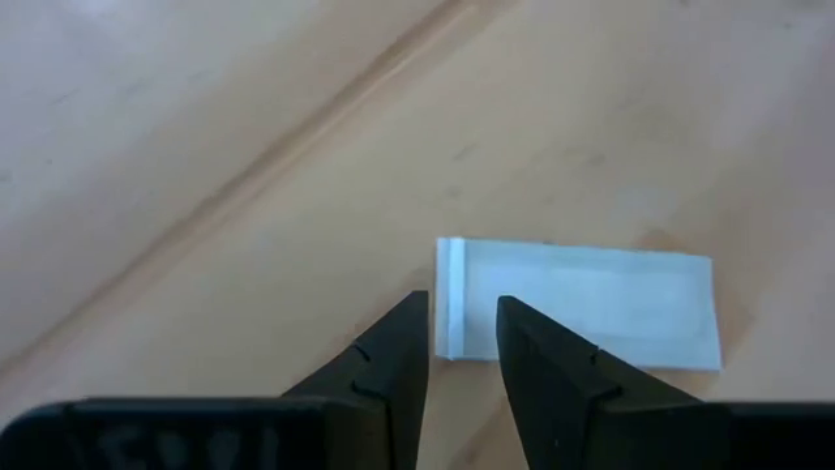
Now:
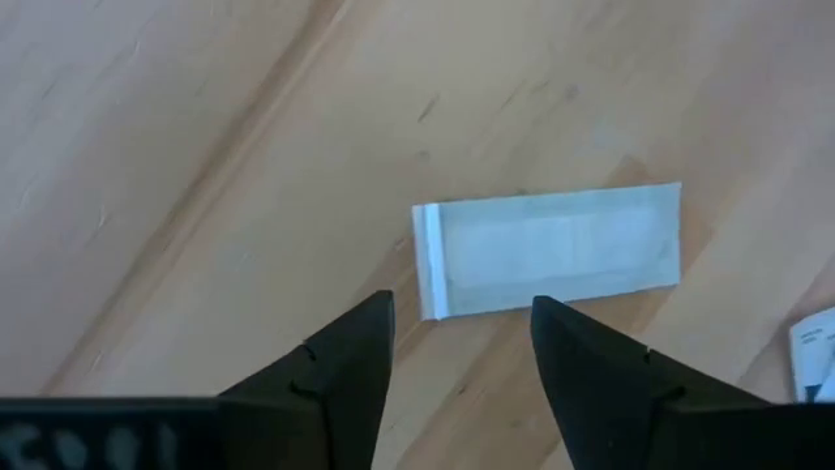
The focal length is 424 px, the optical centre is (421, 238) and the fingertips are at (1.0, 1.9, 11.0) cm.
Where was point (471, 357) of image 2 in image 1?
[483, 413]
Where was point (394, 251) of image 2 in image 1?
[410, 280]
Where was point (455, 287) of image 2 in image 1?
[472, 327]
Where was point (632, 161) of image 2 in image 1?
[659, 231]
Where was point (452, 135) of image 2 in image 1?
[483, 179]
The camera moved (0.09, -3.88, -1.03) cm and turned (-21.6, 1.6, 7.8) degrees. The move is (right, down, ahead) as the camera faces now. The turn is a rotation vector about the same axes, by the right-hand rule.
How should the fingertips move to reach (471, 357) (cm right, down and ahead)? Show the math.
Same point in image 1: (483, 413)
Lens distortion: small
With the camera's turn undone = (483, 413) rotated by (21.6, -1.6, -7.8) degrees = (478, 236)
Shift in y = 236 - 357 = -121 px
Pixels from centre = 236 - 238 = -2 px
Depth = (focal length * move down - pixels from centre * move ahead) / shift = (424 * (-3.88) - (-2) * (-1.03)) / (-121) = (-1645.12 - 2.06) / (-121) = -1647.18 / (-121) = 13.6 cm
Right of the camera = (x - centre x) * depth / focal length = (471 - 421) * 13.6 / 424 = 1.6 cm
Down from the camera = (y - centre y) * depth / focal length = (357 - 238) * 13.6 / 424 = 3.8 cm
Offset = (right, down, depth) - fingertips = (1.6, 3.8, 13.6) - (1.0, 1.9, 11.0) = (0.6, 1.9, 2.6) cm
Would closing now pinch that exact spot? no
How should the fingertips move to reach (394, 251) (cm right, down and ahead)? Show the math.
Same point in image 1: (410, 280)
Lens distortion: small
With the camera's turn undone = (410, 280) rotated by (21.6, -1.6, -7.8) degrees = (392, 119)
Shift in y = 119 - 251 = -132 px
Pixels from centre = 119 - 238 = -119 px
Depth = (focal length * move down - pixels from centre * move ahead) / shift = (424 * (-3.88) - (-119) * (-1.03)) / (-132) = (-1645.12 - 122.57) / (-132) = -1767.69 / (-132) = 13.4 cm
Right of the camera = (x - centre x) * depth / focal length = (394 - 421) * 13.4 / 424 = -0.9 cm
Down from the camera = (y - centre y) * depth / focal length = (251 - 238) * 13.4 / 424 = 0.4 cm
Offset = (right, down, depth) - fingertips = (-0.9, 0.4, 13.4) - (1.0, 1.9, 11.0) = (-1.9, -1.5, 2.4) cm
Would closing now pinch that exact spot? no
